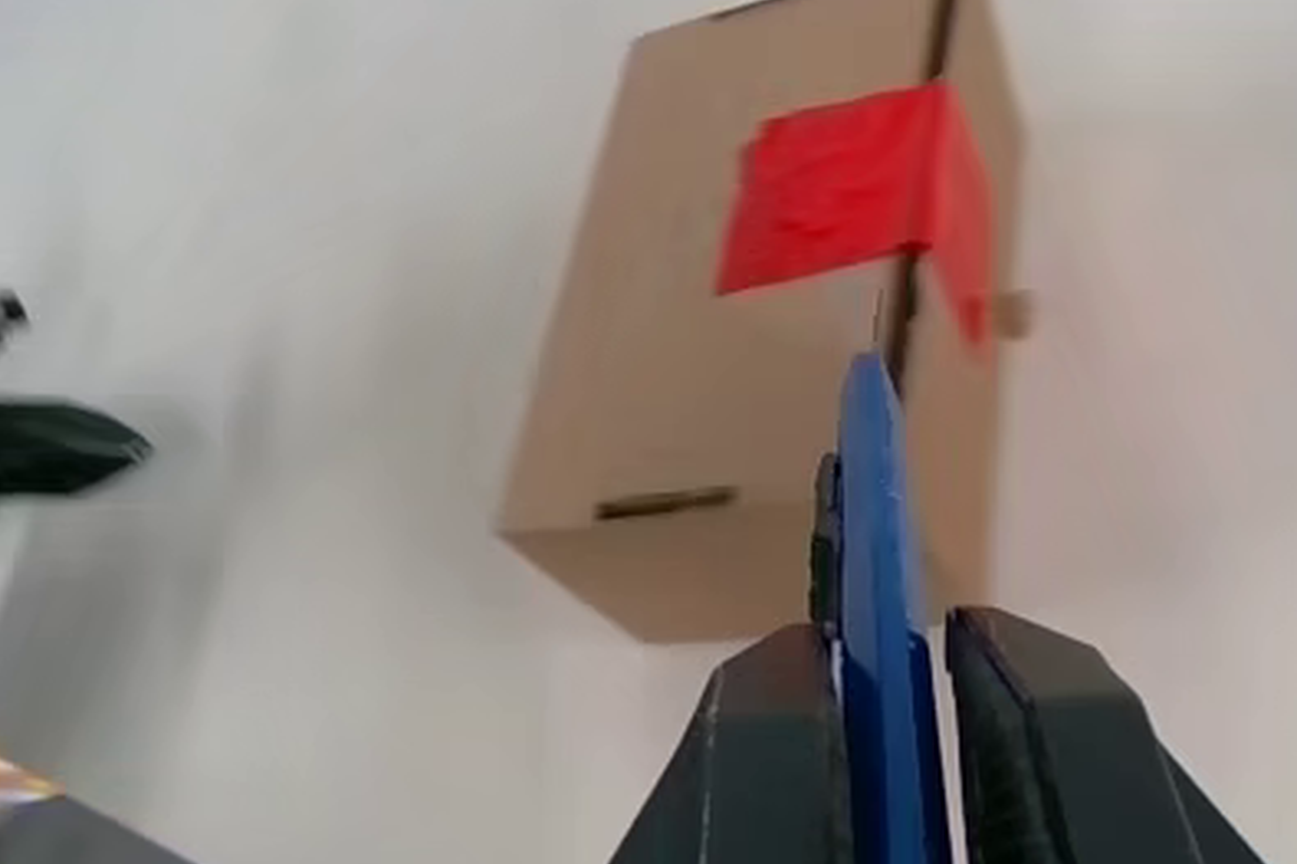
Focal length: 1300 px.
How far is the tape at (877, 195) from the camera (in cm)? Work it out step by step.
Physical span ≈ 5.8 cm
Edge pixels: (740, 167), (997, 221)
Apparent span = sqrt((997 - 740)^2 + (221 - 167)^2) = 263 px
Depth = focal length * physical span / apparent span = 1300 * 5.8 / 263 = 28.7 cm
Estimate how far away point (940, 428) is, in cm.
25.6
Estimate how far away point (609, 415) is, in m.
0.267
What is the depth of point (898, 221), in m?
0.255
